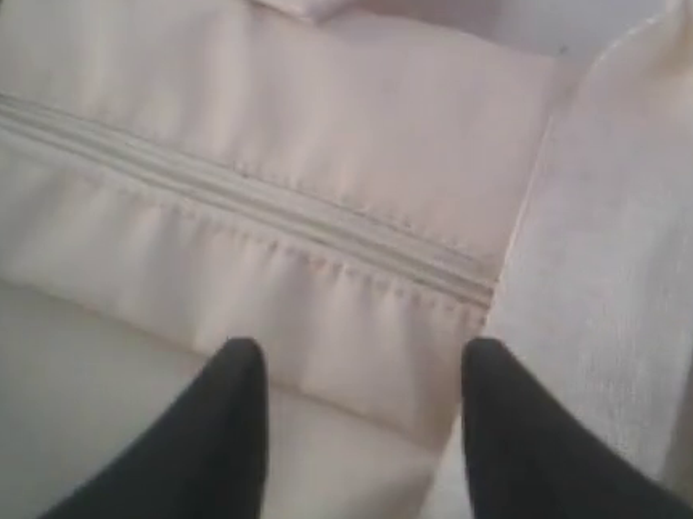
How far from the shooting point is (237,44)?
0.19 meters

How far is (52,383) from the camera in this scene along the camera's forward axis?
0.18 meters

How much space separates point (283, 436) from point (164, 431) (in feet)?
0.29

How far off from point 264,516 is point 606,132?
0.11m

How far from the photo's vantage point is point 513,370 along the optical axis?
10.7cm

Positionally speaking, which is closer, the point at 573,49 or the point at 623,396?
the point at 623,396

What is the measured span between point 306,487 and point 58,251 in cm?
7.8

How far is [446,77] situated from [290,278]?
0.06 m

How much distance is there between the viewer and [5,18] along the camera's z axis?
199 millimetres

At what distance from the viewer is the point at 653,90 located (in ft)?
0.60

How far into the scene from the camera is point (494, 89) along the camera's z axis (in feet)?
0.61

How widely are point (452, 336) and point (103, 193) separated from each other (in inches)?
3.42

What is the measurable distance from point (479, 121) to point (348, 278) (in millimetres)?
48

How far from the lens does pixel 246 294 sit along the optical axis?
7.00 inches

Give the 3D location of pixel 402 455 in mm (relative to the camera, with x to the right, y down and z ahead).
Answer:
(12, 42, 175)

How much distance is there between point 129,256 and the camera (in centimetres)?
18.4

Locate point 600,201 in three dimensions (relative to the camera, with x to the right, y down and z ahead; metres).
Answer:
(0.054, -0.012, 0.167)

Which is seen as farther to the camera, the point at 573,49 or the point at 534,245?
the point at 573,49

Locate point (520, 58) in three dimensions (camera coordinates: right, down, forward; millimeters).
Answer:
(43, -50, 192)

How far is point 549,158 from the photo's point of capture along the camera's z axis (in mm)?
172
